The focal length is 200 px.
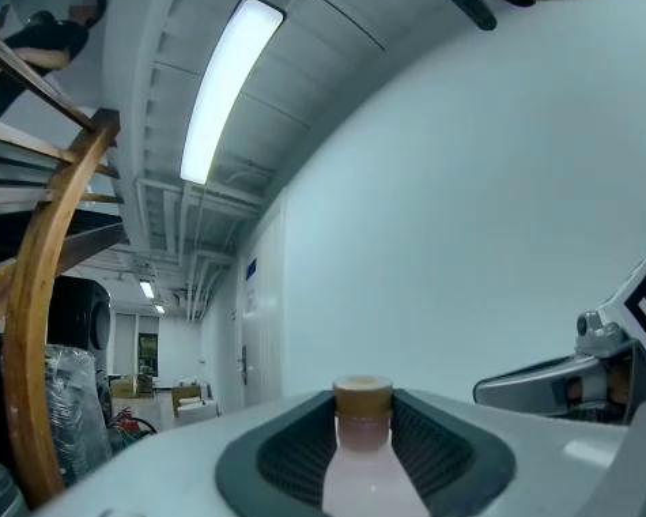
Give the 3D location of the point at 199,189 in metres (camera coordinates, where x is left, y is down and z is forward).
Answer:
(0.997, -0.565, 1.573)

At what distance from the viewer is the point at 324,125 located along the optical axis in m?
1.146

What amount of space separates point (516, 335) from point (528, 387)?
11.03 inches

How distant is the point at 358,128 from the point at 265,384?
4.855 ft

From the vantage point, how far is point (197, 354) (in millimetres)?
3697

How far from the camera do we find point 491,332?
11.92 inches

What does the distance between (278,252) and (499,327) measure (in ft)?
3.736

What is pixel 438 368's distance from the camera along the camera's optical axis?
372 millimetres

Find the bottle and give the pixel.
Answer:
[366,512]

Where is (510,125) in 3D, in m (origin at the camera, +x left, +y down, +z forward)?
(-0.420, -0.339, 0.332)

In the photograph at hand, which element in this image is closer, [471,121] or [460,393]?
[460,393]

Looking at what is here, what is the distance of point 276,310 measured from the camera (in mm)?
1120

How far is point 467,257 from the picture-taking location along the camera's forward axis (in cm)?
38.2

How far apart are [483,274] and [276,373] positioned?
3.550 feet

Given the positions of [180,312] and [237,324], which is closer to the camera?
[237,324]

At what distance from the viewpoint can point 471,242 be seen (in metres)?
0.382

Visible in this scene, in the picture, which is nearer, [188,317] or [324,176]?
[324,176]

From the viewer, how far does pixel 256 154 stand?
1575 millimetres
